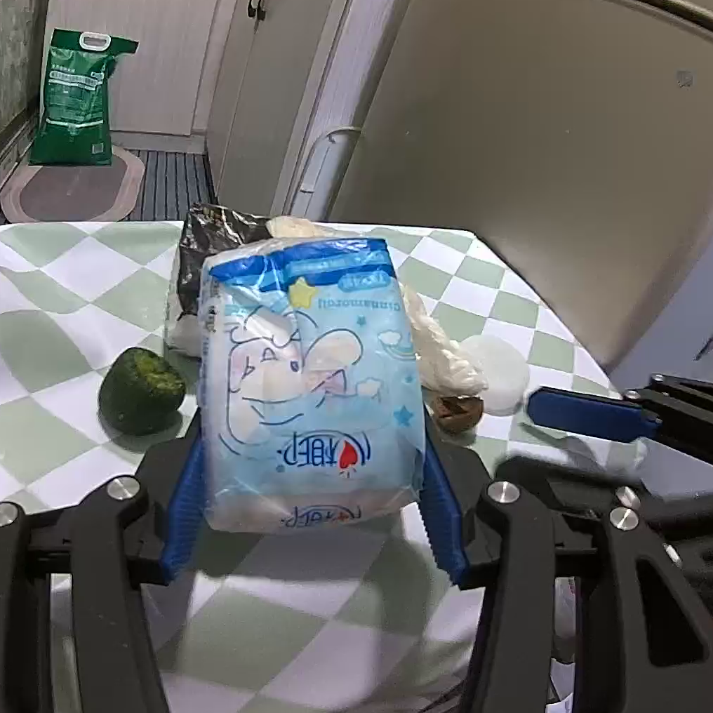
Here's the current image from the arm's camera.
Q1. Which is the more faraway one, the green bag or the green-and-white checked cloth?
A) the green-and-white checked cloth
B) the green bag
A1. B

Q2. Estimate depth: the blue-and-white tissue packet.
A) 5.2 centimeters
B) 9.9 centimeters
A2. B

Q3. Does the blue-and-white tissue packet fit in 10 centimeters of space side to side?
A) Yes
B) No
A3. A

